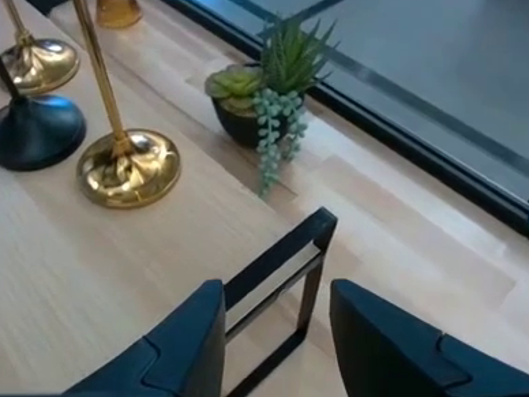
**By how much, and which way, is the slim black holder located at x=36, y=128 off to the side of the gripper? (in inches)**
Approximately 5.9 inches to the left.

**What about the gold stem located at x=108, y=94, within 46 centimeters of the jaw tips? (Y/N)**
Y

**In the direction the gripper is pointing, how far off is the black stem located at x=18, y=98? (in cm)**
About 20.5 centimeters along the axis.

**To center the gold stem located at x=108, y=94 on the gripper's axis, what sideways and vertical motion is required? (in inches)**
You'd move 3.5 inches to the left and 1.5 inches up.

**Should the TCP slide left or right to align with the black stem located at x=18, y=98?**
It's left for the black stem located at x=18, y=98.

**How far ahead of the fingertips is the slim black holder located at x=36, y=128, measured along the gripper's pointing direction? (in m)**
Approx. 0.199 meters.

